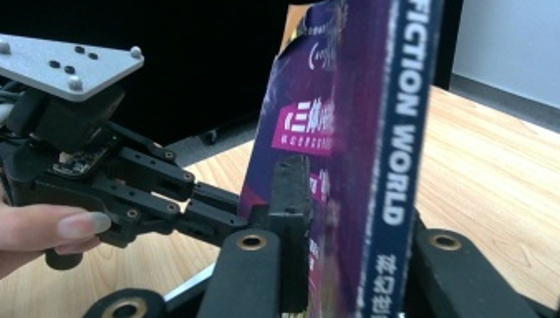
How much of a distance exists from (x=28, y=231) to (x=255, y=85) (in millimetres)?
1359

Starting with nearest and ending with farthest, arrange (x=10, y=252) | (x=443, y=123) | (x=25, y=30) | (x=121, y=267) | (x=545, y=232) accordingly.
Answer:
(x=10, y=252) < (x=545, y=232) < (x=121, y=267) < (x=443, y=123) < (x=25, y=30)

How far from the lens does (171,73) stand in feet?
4.273

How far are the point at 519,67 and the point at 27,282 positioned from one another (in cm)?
166.4

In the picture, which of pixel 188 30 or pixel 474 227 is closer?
pixel 474 227

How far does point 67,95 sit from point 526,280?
31.3cm

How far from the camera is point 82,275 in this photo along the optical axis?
1.096 feet

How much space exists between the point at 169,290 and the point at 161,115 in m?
1.151

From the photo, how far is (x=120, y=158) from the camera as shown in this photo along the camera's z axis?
0.231m

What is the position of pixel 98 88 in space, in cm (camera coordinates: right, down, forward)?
(-9.0, -3.5, 18.2)

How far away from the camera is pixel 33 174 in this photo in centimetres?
19.0

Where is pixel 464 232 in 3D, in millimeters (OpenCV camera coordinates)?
(156, 62, 295)

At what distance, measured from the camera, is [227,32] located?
1.328 m

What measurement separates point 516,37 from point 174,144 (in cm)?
151.0

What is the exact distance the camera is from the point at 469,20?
4.974 ft

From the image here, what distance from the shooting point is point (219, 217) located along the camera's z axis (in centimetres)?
21.6

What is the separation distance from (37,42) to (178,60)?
116.5 cm

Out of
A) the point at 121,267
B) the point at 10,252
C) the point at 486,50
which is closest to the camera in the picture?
the point at 10,252

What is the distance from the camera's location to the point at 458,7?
1278 mm

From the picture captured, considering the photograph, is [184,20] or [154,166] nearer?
[154,166]

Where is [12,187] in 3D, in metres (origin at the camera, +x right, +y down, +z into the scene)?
(-0.136, 0.015, 0.188)

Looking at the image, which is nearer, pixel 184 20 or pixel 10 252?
pixel 10 252

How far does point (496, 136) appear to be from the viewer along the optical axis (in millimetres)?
396
